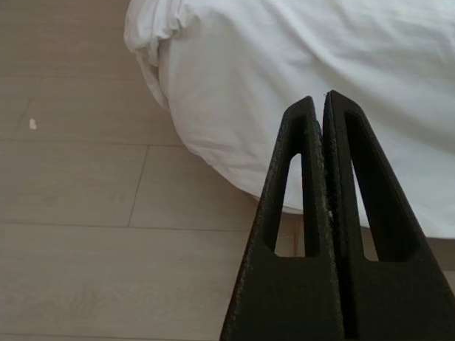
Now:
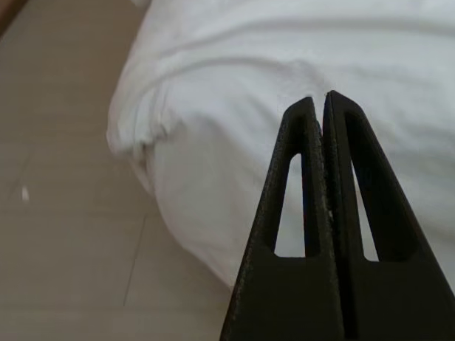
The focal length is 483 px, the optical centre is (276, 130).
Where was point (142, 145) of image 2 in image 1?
[159, 42]
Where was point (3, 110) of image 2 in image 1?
[9, 46]
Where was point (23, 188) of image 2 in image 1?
[30, 119]
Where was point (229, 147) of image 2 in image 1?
[239, 42]
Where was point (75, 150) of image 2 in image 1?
[80, 84]
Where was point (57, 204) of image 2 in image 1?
[65, 133]
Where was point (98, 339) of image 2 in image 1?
[106, 252]
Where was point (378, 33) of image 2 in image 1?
out of view
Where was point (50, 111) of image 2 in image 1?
[55, 48]
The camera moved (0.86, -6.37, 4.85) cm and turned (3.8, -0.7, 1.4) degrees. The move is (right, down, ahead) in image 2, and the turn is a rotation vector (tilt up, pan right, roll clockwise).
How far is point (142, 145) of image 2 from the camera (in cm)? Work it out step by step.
In image 1: (159, 42)
Lens distortion: small
Without the rotation = (159, 42) rotated by (-3.8, 0.7, -1.4) degrees = (165, 78)
Parallax in y = 78 - 145 = -67 px
Pixels from centre = 78 - 130 = -52 px
Depth = (focal length * move down - pixels from centre * move ahead) / parallax = (483 * (-6.37) - (-52) * 4.85) / (-67) = (-3076.71 - (-252.2)) / (-67) = -2824.51 / (-67) = 42.2 cm
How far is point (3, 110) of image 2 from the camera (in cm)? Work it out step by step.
In image 1: (9, 46)
Lens distortion: small
Without the rotation = (9, 46) rotated by (-3.8, 0.7, -1.4) degrees = (17, 85)
Parallax in y = 85 - 110 = -25 px
Pixels from centre = 85 - 130 = -45 px
Depth = (focal length * move down - pixels from centre * move ahead) / parallax = (483 * (-6.37) - (-45) * 4.85) / (-25) = (-3076.71 - (-218.25)) / (-25) = -2858.46 / (-25) = 114.3 cm
